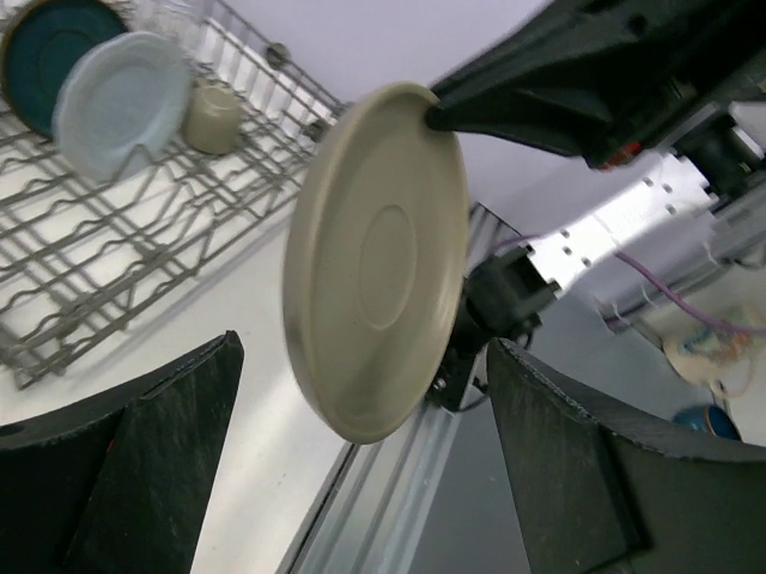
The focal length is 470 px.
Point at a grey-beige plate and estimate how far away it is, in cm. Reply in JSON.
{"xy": [378, 232], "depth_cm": 18.7}
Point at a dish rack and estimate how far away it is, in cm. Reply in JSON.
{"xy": [93, 251], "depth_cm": 42.3}
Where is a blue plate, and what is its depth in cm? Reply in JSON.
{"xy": [52, 32], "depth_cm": 40.5}
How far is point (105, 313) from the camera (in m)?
0.396
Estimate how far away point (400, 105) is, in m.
0.176
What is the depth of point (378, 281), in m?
0.193
